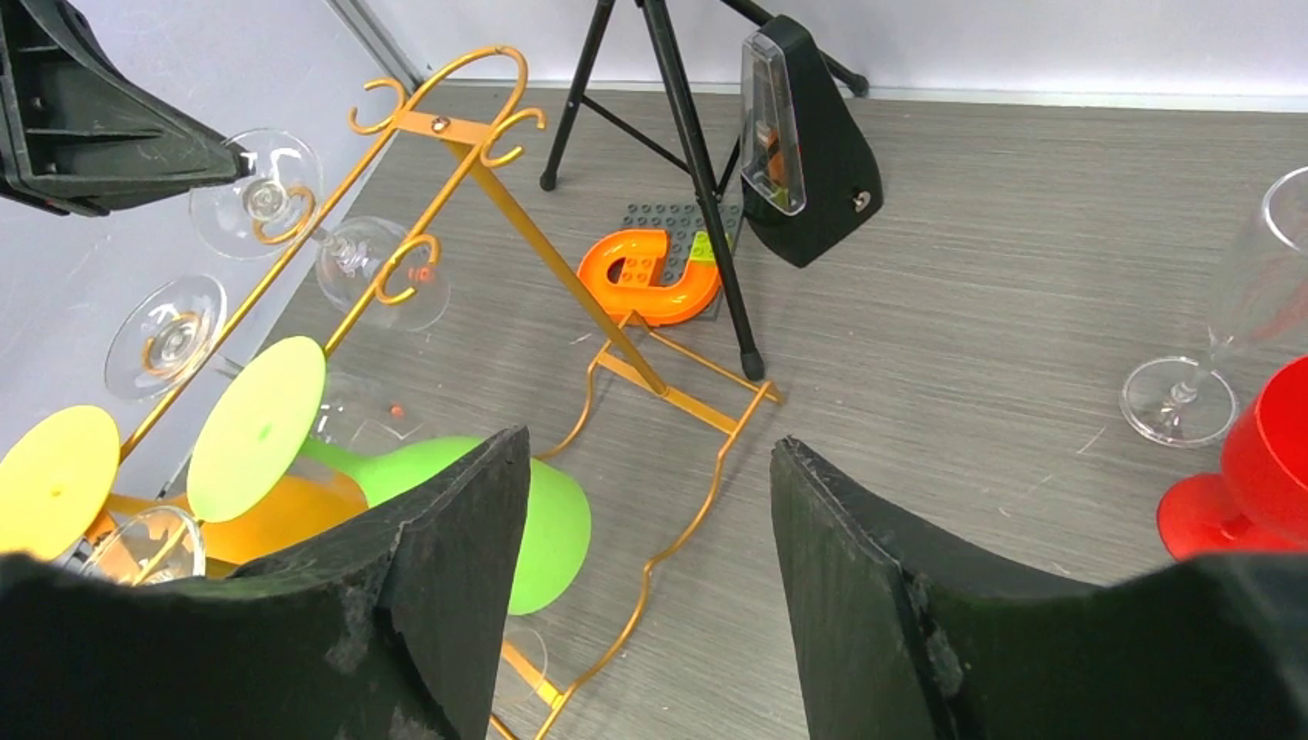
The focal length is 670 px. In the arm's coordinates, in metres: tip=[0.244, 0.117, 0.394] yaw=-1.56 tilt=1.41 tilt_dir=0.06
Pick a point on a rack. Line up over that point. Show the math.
Rack: pixel (469, 137)
Going straight down, the gripper lands at: (829, 656)
Gap right in the picture ≈ -0.101 m
Gap up in the picture ≈ 0.184 m
Picture right, in the arm's axes = (cos(yaw), sin(yaw)) = (cos(-1.56), sin(-1.56)) = (0.011, -1.000)
Picture up, in the arm's axes = (-sin(yaw), cos(yaw)) = (1.000, 0.011)
Move = gap right × picture right + gap up × picture up = -0.101 × (0.011, -1.000) + 0.184 × (1.000, 0.011) = (0.183, 0.103) m
Target = tip + move = (0.244, 0.117) + (0.183, 0.103) = (0.427, 0.220) m
Length of the move = √(0.183² + 0.103²) = 0.210 m
Already lined up (within 0.02 m)? 0.210 ≥ 0.02, so no
